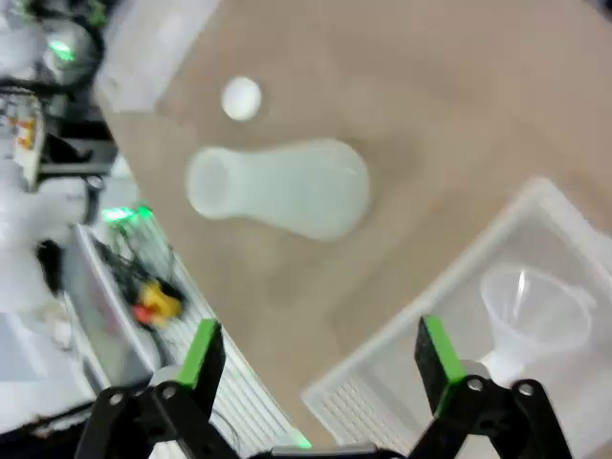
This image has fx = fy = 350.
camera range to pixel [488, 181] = 0.28 m.
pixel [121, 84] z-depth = 0.52 m.
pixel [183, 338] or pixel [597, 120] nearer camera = Pixel [597, 120].
